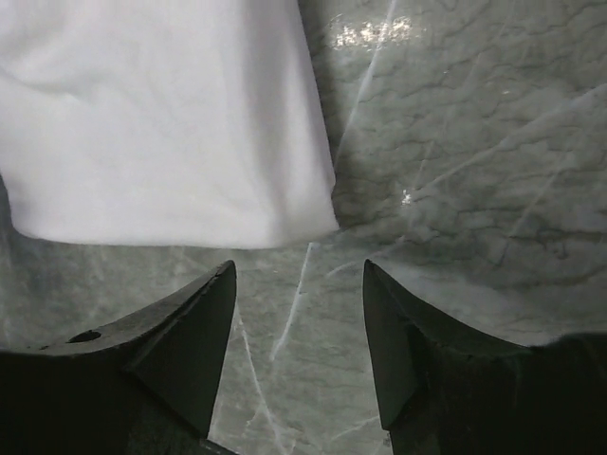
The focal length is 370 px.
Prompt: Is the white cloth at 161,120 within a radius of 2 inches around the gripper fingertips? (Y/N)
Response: N.

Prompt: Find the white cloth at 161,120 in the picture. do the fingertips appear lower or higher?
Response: Lower.

